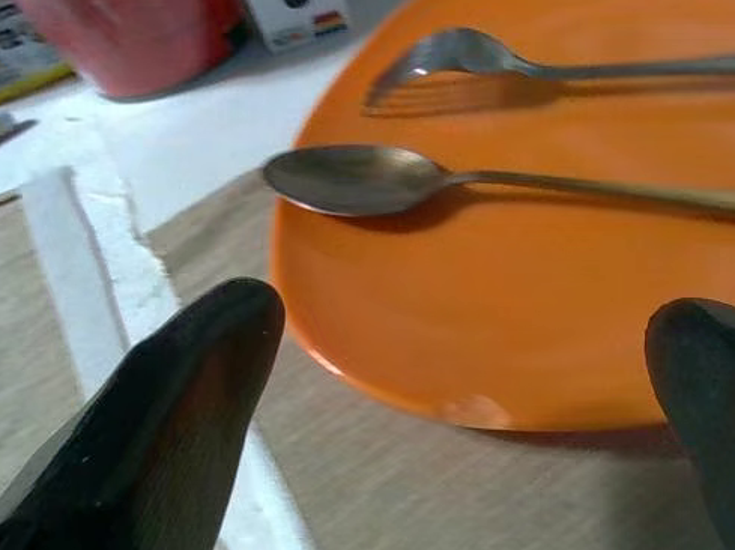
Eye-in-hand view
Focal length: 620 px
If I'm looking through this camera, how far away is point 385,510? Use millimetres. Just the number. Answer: 148
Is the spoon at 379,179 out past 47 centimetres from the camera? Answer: no
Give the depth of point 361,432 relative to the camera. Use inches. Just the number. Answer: 6.5
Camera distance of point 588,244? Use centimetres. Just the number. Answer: 17.5
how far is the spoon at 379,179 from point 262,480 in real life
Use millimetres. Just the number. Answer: 104
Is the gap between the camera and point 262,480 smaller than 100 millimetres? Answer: no
